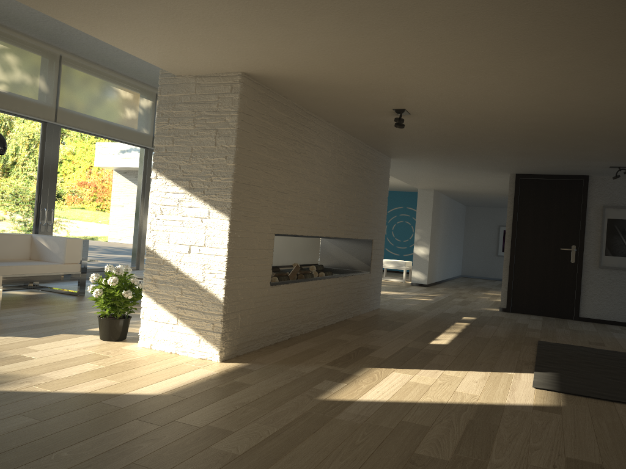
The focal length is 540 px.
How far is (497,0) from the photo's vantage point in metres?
2.30

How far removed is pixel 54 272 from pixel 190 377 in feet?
10.8

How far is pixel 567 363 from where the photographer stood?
4.39m

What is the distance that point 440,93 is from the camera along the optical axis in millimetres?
3789

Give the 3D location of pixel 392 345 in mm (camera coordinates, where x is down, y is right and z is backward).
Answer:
(1010, 680, -4619)

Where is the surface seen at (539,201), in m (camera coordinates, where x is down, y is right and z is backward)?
(-0.37, 3.14, -7.52)

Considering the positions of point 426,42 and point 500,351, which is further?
point 500,351

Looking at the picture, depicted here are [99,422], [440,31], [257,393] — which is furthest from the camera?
[257,393]

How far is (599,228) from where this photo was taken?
7191mm

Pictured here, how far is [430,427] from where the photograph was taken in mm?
2661

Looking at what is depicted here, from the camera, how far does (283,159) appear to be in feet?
14.0

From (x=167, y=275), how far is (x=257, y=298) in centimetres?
68

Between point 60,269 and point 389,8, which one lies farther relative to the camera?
point 60,269

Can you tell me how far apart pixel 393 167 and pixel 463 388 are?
16.1 feet

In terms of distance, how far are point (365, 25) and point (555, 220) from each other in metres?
5.72

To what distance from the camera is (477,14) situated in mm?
2456

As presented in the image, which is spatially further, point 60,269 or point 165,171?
point 60,269

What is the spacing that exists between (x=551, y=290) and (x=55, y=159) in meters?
6.88

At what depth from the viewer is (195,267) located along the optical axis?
12.2 feet

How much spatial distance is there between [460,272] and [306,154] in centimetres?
1109

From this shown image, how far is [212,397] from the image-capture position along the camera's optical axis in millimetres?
2870

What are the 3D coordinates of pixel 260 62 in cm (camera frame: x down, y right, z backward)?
(-104, -33, -340)

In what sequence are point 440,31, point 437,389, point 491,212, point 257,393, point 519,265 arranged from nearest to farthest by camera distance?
point 440,31
point 257,393
point 437,389
point 519,265
point 491,212
